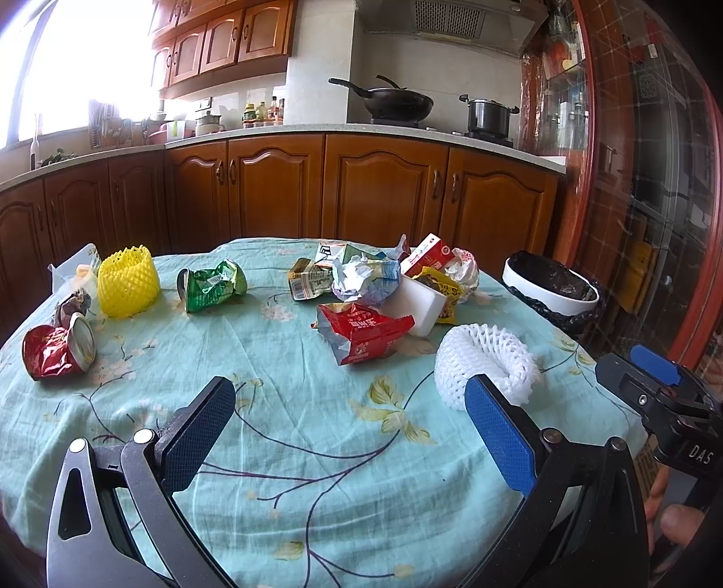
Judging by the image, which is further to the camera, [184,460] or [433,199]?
[433,199]

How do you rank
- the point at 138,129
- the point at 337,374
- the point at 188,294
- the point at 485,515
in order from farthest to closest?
the point at 138,129 → the point at 188,294 → the point at 337,374 → the point at 485,515

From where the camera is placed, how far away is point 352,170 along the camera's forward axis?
0.946 m

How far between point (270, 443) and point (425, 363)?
0.152 metres

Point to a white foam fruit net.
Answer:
[486,362]

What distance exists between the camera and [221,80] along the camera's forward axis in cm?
126.1

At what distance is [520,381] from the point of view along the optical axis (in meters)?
0.156

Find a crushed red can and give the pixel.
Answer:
(59, 346)

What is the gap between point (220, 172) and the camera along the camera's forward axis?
3.472 feet

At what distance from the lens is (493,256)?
0.960 metres

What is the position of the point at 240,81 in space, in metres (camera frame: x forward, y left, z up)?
(1.303, 0.697, 1.398)

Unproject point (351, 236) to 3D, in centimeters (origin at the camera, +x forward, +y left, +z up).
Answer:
(106.8, -1.3, 23.5)

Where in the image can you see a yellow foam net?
(127,281)

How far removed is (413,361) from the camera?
0.245 m

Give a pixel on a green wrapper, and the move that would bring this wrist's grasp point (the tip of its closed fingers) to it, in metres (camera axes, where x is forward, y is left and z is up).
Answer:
(209, 284), offset (0.176, 0.165, 0.050)

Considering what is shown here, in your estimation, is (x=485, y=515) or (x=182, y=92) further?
(x=182, y=92)

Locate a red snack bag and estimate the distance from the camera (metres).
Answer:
(361, 332), 0.227 metres

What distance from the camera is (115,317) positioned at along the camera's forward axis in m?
0.265

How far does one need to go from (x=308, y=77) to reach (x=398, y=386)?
142.6cm

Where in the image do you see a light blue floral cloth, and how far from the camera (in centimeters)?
(289, 407), 19.4 centimeters

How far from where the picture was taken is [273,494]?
12.8 cm

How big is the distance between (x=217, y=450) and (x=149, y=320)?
20.6 centimetres

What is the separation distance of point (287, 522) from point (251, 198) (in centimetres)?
117.5
